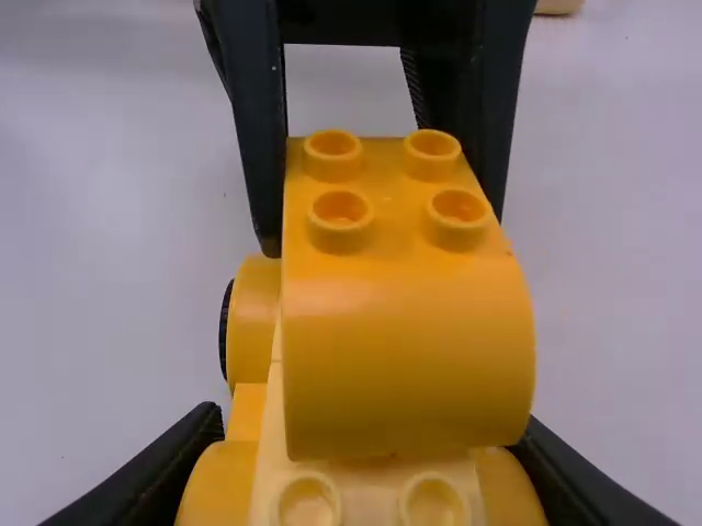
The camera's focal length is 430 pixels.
Query: need distance the dark wheel located at (224, 330) to the yellow block located at (406, 330)
Report lengths in centimetres.
Result: My estimate is 5cm.
Query: Work out how far the spot at pixel (185, 156) is from the spot at pixel (360, 20). Report lengths in centimetres.
Result: It comes to 10cm.
Query: Check the photo: how much farther is the spot at pixel (179, 345) than the yellow block located at (406, 330) (centimetres)?
Result: It's 6cm farther away.
Query: Is the dark wheel located at (224, 330) farther from the camera than the spot at pixel (360, 20)?
Result: no
Query: What's the depth to the spot at pixel (271, 319) (centimetres)?
Result: About 8cm from the camera.
Query: camera distance: the spot at pixel (185, 156) less than the spot at pixel (580, 434)?
Result: no
